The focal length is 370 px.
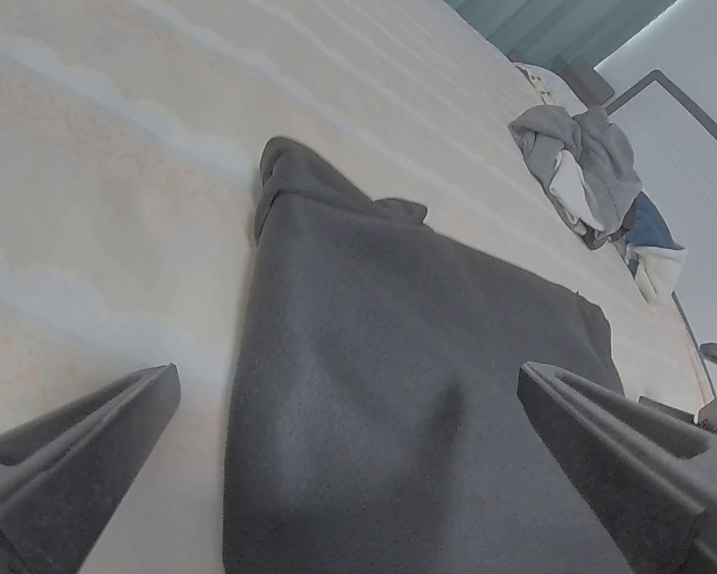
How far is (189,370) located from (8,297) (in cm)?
5.1

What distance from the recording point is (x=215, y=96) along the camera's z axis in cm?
14.3

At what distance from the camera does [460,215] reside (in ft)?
0.815

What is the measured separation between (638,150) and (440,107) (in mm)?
1252

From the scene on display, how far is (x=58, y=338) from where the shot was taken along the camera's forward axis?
0.258 feet

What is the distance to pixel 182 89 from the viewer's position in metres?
0.132

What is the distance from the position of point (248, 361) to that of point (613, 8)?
1.954 m

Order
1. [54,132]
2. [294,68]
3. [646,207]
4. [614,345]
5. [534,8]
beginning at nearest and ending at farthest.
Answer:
[54,132], [294,68], [614,345], [646,207], [534,8]

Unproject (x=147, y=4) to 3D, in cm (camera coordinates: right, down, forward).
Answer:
(-10.8, -13.5, 13.2)

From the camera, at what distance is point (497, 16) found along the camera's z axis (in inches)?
48.77

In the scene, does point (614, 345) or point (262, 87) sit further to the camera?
point (614, 345)

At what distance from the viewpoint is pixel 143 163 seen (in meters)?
0.110

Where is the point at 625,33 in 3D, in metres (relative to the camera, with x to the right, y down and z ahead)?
(1.275, -1.084, 1.220)

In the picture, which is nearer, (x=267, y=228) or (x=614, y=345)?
(x=267, y=228)

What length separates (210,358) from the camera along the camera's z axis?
10.5 cm

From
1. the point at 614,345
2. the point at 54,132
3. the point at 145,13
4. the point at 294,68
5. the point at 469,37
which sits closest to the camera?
the point at 54,132

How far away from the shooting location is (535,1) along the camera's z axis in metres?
1.159

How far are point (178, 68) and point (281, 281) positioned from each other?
10.9cm

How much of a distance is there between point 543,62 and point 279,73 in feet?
5.879

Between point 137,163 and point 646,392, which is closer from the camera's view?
point 137,163

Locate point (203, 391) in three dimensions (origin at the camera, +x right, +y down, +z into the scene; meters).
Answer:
(-0.042, 0.030, 0.100)

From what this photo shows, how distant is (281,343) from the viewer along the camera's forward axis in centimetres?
11.2

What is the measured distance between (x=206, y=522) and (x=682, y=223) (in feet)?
4.514
